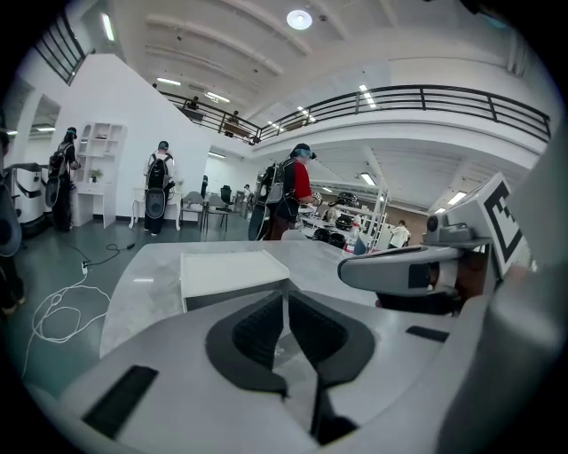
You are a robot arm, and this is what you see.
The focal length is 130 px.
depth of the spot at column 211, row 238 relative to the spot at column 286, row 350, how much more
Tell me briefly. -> 7.4 ft more distance.
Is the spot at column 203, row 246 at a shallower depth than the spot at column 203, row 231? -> yes
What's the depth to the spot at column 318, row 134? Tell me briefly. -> 7.9 ft, roughly.
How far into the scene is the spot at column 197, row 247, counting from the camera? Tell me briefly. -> 1.6 ft, roughly.
